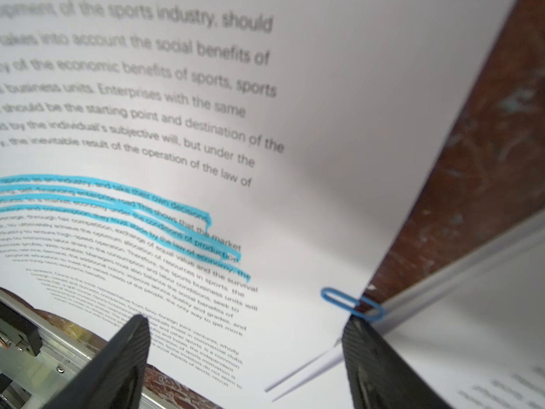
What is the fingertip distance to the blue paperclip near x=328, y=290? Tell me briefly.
roughly 3.2 cm
